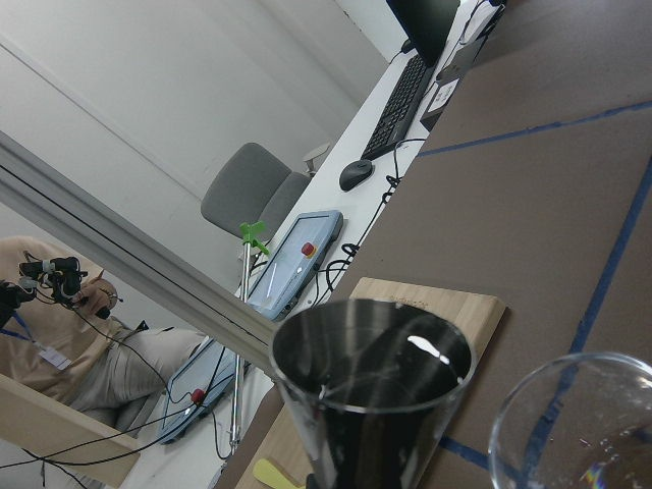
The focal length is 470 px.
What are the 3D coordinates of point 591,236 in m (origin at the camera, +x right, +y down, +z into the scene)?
(0.244, -0.009, 0.435)

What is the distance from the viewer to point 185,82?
256.8 centimetres

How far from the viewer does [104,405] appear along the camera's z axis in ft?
4.98

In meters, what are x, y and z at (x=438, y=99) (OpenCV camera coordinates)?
(0.231, -0.306, 0.979)

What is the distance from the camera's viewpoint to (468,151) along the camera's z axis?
690 millimetres

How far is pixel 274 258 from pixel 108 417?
0.82 meters

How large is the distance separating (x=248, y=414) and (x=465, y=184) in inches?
22.88

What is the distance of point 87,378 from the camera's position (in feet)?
4.95

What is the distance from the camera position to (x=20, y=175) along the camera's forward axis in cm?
51.1

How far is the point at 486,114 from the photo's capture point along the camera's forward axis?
2.353ft

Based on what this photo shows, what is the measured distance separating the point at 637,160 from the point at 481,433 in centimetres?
29.6

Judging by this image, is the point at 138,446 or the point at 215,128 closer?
the point at 138,446

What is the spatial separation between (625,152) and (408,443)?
0.41 m

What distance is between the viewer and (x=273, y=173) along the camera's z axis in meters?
2.17

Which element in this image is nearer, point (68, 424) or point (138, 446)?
point (68, 424)

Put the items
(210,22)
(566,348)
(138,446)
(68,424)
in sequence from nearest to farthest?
(566,348), (68,424), (138,446), (210,22)

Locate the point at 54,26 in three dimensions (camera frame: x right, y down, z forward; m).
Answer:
(-1.306, -1.057, 2.261)

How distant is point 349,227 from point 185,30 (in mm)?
2047

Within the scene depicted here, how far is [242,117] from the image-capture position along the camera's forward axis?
107.33 inches

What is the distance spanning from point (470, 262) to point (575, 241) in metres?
0.12

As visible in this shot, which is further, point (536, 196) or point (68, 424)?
point (68, 424)

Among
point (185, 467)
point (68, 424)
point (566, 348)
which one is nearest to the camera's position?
point (566, 348)

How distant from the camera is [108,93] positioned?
2.38 metres
